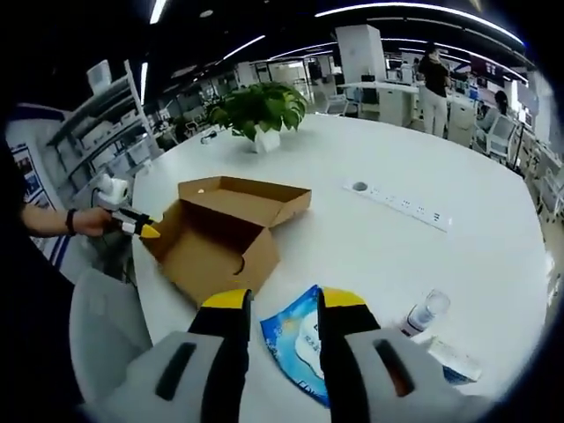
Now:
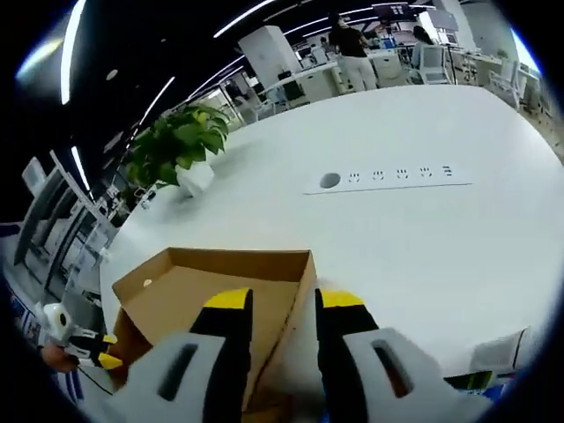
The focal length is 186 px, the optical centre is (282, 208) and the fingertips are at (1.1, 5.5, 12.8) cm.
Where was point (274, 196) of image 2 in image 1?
[320, 180]
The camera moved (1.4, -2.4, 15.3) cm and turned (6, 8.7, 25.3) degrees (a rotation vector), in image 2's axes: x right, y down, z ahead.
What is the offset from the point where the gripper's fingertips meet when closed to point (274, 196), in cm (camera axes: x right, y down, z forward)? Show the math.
Same point in image 1: (320, 180)
Lens distortion: small
With the camera's turn undone = (320, 180) rotated by (-6, -8.7, -25.3) degrees = (281, 192)
Parallax in x = 281 − 274 = 7 px, too small to triangulate
Estimated depth ≈ 36.1 cm
Right of the camera = (x − centre x) × depth ÷ focal length = (274 − 282) × 36.1 ÷ 186 = -1.6 cm
Down from the camera = (y − centre y) × depth ÷ focal length = (196 − 208) × 36.1 ÷ 186 = -2.3 cm
From the fingertips = (right, down, depth) − fingertips = (-1.6, -2.3, 36.1) − (1.1, 5.5, 12.8) = (-2.7, -7.8, 23.3) cm
Would closing now pinch that exact spot? no
